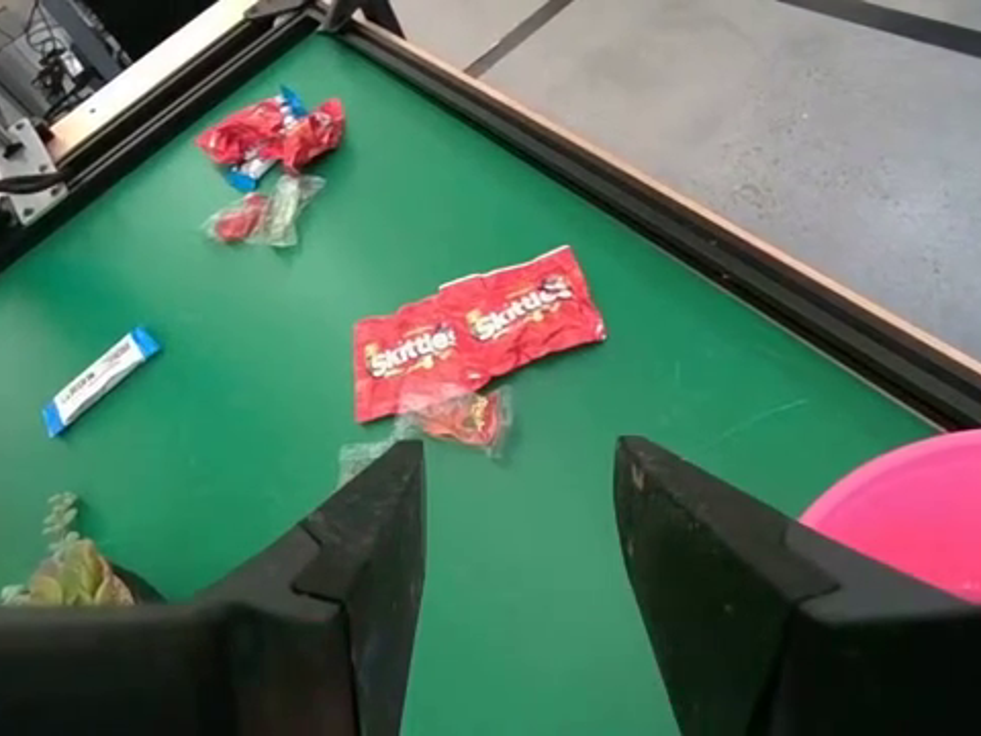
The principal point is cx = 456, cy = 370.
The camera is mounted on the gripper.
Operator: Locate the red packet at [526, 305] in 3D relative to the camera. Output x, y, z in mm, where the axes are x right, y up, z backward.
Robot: (42, 33, -380)
